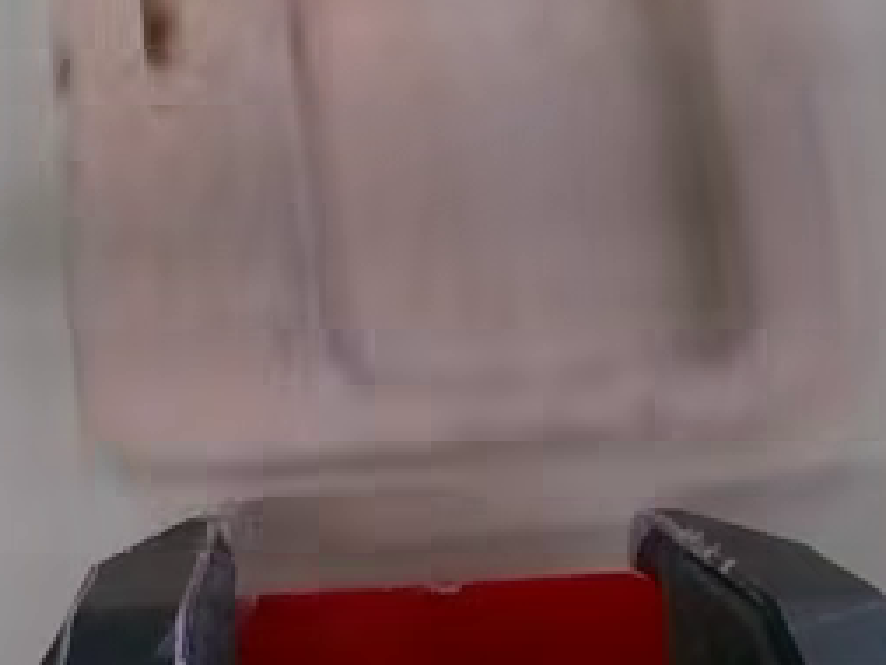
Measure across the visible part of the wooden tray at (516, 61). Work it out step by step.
Actual size ~ 6.5 cm
Endpoints: (57, 61), (810, 61)
Size in pixels = 810 - 57 = 753 px
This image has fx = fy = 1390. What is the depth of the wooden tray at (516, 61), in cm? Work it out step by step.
Distance = focal length * actual size / size in pixels = 1390 * 6.5 / 753 = 12.0 cm
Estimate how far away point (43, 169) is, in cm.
11.4
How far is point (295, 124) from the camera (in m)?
0.115
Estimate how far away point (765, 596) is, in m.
0.079
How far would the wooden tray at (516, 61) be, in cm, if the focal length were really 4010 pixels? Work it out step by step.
Distance = focal length * actual size / size in pixels = 4010 * 6.5 / 753 = 34.6 cm
